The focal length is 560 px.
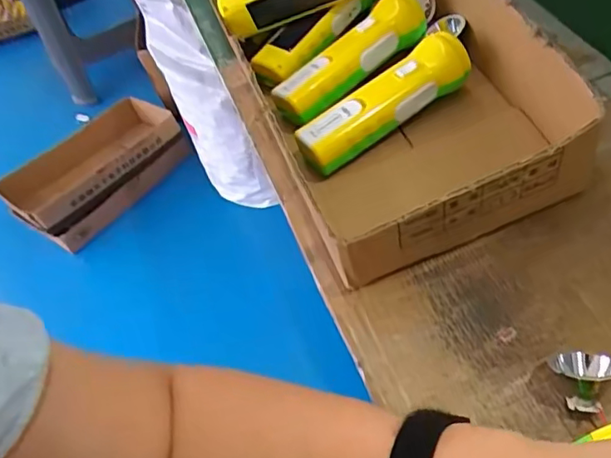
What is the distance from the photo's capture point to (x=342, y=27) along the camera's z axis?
1.879 feet

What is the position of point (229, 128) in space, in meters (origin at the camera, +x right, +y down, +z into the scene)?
(-0.161, -0.223, 1.286)

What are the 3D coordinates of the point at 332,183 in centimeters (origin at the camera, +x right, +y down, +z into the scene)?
(2.3, -3.8, 47.0)

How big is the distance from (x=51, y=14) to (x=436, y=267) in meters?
1.504

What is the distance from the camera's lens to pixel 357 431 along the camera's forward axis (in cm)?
29.3

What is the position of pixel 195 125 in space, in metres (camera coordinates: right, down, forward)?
(-0.239, -0.233, 1.313)

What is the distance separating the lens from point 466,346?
36.7 centimetres

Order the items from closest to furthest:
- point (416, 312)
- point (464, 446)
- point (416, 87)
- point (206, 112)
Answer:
point (464, 446), point (416, 312), point (416, 87), point (206, 112)

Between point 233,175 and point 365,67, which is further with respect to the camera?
point 233,175

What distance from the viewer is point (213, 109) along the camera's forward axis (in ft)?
4.220

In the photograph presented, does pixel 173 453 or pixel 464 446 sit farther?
pixel 173 453

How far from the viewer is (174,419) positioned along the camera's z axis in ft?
1.075

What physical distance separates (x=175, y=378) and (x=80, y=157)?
1310 mm

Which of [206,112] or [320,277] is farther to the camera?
[206,112]

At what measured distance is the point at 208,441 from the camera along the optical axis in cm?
31.7

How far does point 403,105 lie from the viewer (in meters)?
0.468

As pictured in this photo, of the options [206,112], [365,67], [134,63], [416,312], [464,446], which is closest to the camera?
[464,446]

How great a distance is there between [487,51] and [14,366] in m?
0.450

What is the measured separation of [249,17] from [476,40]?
0.216 metres

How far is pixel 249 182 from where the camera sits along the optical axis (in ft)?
4.342

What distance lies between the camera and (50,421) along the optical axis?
0.293 m

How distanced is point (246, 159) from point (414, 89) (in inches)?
33.66
